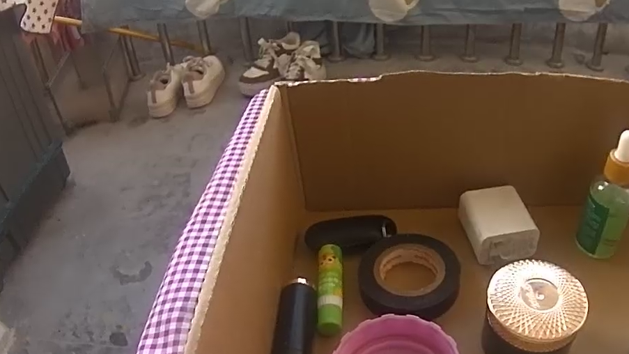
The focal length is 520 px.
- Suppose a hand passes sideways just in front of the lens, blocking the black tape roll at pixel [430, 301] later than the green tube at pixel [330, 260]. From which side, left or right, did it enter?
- Left.
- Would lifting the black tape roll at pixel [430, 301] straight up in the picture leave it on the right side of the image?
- Yes.
